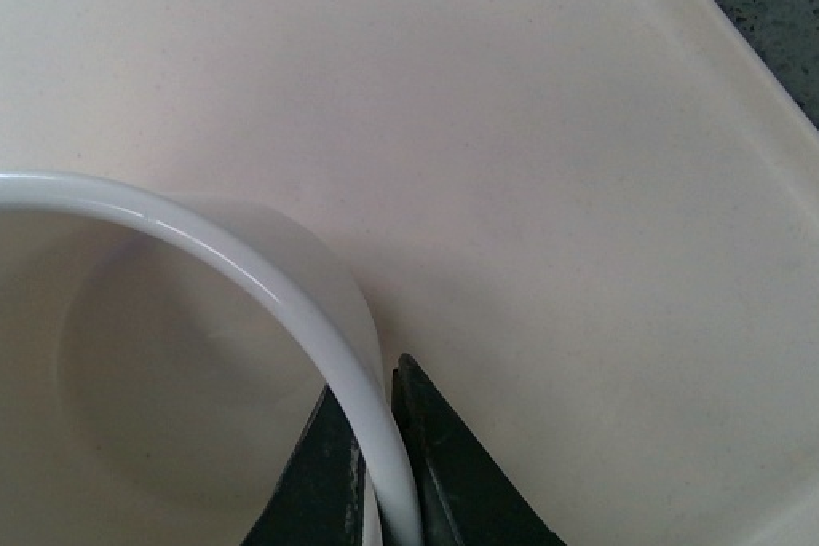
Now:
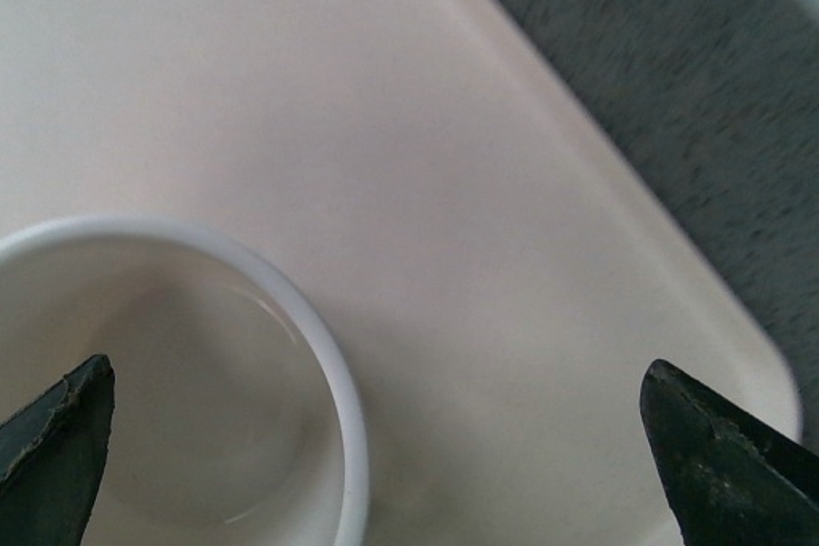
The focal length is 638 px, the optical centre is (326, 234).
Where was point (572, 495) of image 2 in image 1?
[676, 473]
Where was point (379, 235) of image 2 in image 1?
[442, 165]
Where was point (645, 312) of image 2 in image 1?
[776, 254]
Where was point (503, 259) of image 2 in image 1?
[597, 192]
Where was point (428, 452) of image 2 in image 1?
[503, 423]
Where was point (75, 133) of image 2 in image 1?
[71, 50]
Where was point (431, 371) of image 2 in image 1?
[507, 328]
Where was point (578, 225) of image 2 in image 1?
[693, 148]
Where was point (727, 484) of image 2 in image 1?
on the gripper
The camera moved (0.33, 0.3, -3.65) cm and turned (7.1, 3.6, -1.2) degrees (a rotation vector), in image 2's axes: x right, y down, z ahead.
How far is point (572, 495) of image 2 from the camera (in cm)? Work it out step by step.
Match in image 1: (676, 473)
Lens distortion: small
Without the rotation = (676, 473) rotated by (-7.1, -3.6, 1.2) degrees = (637, 566)
Shift in y = 566 - 495 = 71 px
Pixels from centre = 566 - 234 = 332 px
Depth = (focal length × move down - pixels from centre × move ahead) / shift = (638 × 0.3 - 332 × (-3.65)) / 71 = (191.4 - (-1211.8)) / 71 = 1403.2 / 71 = 19.8 cm
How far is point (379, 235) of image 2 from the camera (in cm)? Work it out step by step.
Match in image 1: (442, 165)
Lens distortion: small
Without the rotation = (442, 165) rotated by (-7.1, -3.6, 1.2) degrees = (401, 247)
Shift in x = 401 - 379 = 22 px
Pixels from centre = 401 - 326 = 75 px
Depth = (focal length × move right - pixels from centre × move ahead) / shift = (638 × 0.33 - 75 × (-3.65)) / 22 = (210.54 - (-273.75)) / 22 = 484.29 / 22 = 22.0 cm
